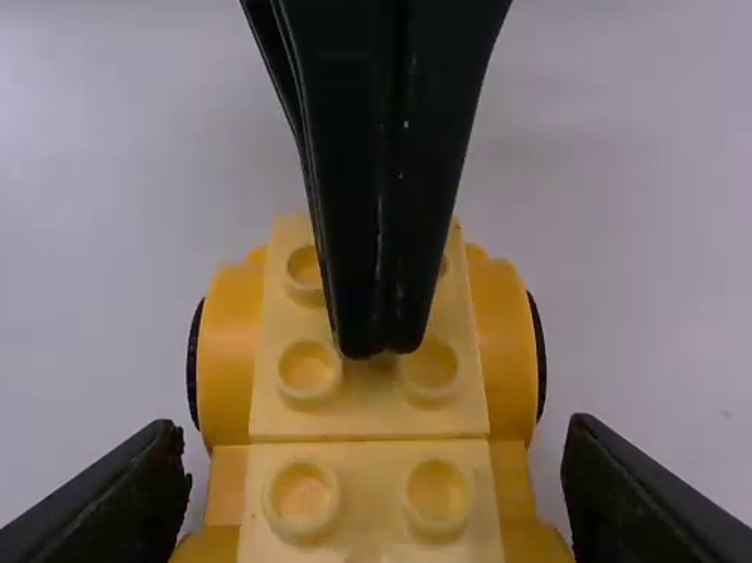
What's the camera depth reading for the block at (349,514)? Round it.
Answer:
7 centimeters
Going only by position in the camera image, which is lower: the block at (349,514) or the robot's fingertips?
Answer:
the block at (349,514)
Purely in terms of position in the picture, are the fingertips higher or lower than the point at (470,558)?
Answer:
higher
